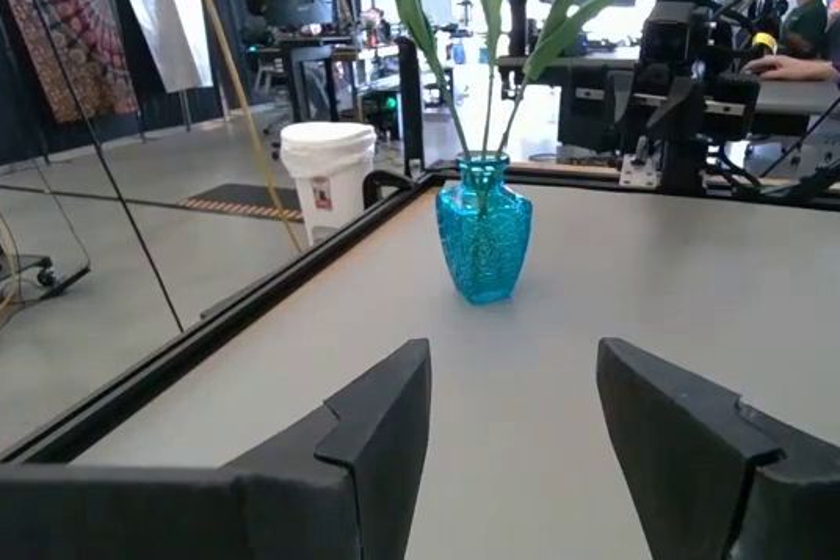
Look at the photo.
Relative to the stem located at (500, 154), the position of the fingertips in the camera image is lower.
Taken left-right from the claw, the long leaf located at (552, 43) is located 5.2 cm right.
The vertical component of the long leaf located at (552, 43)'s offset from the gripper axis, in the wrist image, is 9.5 cm up.
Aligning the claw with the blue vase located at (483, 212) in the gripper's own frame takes 0.1 cm right and 3.4 cm down.
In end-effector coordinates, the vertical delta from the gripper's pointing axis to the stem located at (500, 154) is 1.1 cm up.
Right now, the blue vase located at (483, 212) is 32.4 cm from the gripper tips.
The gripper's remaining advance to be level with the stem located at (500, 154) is 34.6 cm.
